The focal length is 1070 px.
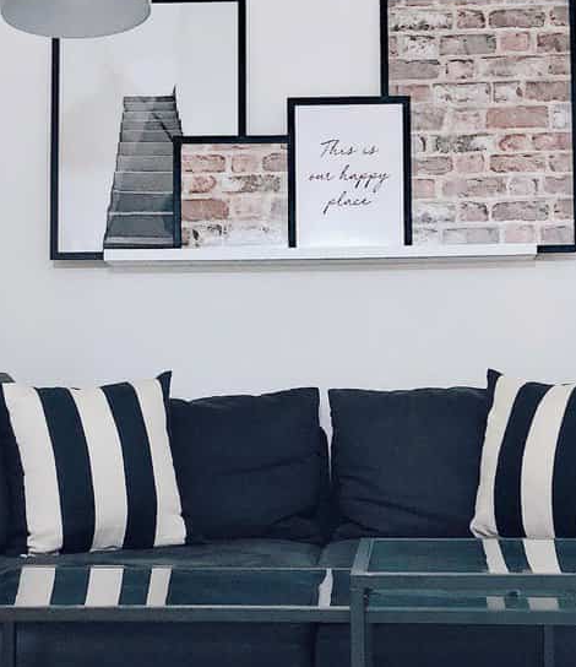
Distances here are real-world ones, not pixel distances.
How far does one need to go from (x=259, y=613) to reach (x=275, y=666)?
2.44ft

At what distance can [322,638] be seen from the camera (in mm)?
2083

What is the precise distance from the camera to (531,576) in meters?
1.32

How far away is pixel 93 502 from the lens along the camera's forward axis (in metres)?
2.44

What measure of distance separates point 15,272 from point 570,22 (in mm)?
1701

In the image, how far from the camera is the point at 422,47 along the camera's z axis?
10.0 ft

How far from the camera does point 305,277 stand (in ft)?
9.98

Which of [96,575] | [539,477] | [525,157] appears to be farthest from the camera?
[525,157]

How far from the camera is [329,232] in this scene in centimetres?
302

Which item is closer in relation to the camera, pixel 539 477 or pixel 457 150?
pixel 539 477

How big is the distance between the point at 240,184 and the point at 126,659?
4.77ft

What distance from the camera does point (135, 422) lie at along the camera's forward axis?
258cm

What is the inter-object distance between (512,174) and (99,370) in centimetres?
128

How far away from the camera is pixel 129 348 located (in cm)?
306

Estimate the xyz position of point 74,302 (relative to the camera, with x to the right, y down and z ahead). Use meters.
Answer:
(-0.60, -0.09, 3.07)

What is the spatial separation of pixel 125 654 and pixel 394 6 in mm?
1940

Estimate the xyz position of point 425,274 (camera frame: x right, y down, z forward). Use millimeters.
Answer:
(385, -164, 3014)

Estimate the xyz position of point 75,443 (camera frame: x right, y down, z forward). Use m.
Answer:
(-0.49, 0.26, 2.49)

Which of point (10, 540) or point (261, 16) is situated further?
point (261, 16)

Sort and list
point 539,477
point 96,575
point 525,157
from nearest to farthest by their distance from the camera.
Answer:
point 96,575
point 539,477
point 525,157

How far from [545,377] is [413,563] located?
1658 mm

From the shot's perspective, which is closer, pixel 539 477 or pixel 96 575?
pixel 96 575

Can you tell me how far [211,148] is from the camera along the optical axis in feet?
10.0
